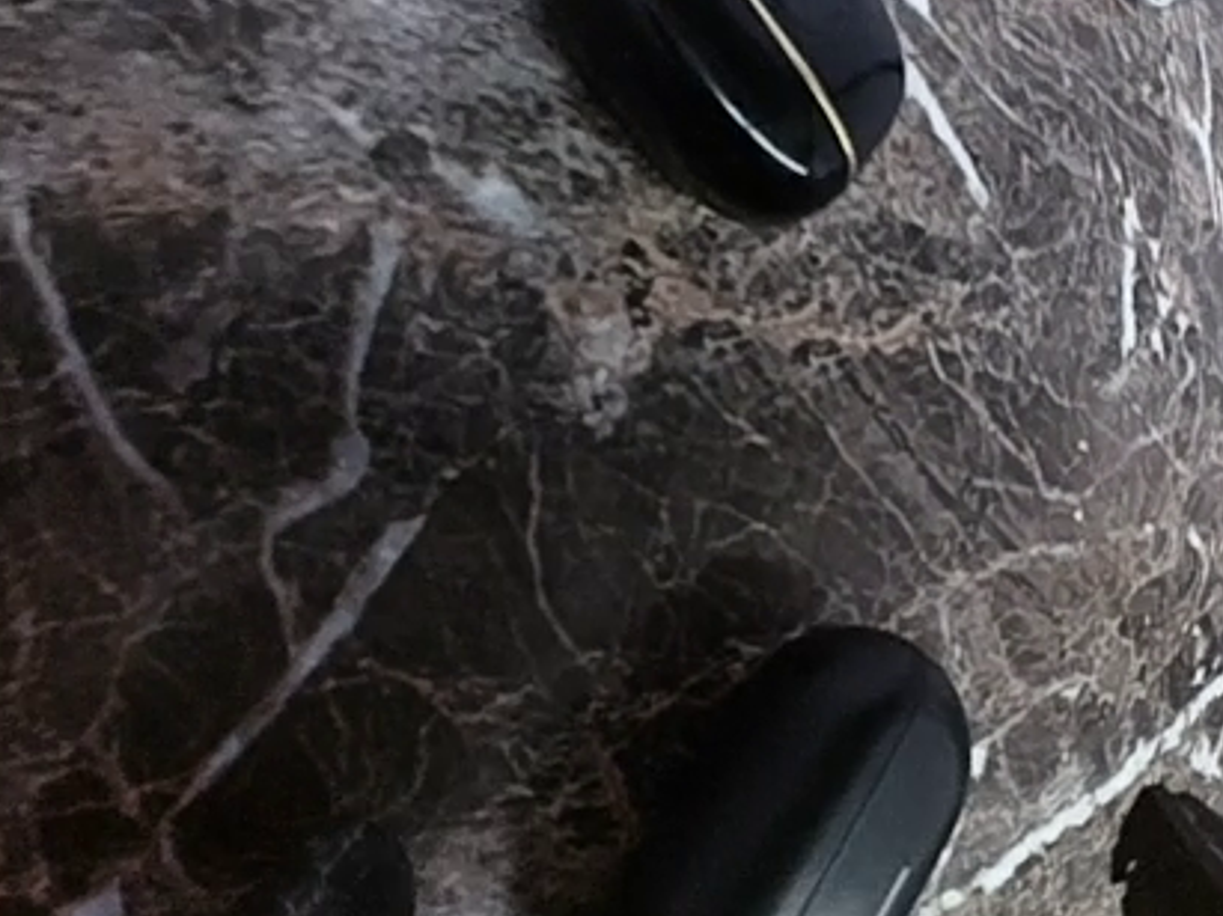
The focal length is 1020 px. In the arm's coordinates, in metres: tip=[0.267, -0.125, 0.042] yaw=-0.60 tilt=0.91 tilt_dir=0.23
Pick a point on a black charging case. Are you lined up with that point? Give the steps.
Black charging case: pixel (781, 866)
Going straight down, the gripper lands at: (589, 803)
Error right in the image ≈ 0.013 m
Error up in the image ≈ -0.006 m
Image right, in the arm's axes = (cos(yaw), sin(yaw)) = (cos(-0.60), sin(-0.60)) = (0.825, -0.565)
Image up, in the arm's axes = (-sin(yaw), cos(yaw)) = (0.565, 0.825)
Move = error right · image right + error up · image up = 0.013 · (0.825, -0.565) + (-0.006) · (0.565, 0.825) = (0.007, -0.012) m
Goal = tip + move = (0.267, -0.125) + (0.007, -0.012) = (0.274, -0.137) m
Distance to move = √(0.007² + (-0.012)²) = 0.014 m
Lined up (within 0.02 m)? 0.014 < 0.02, so yes
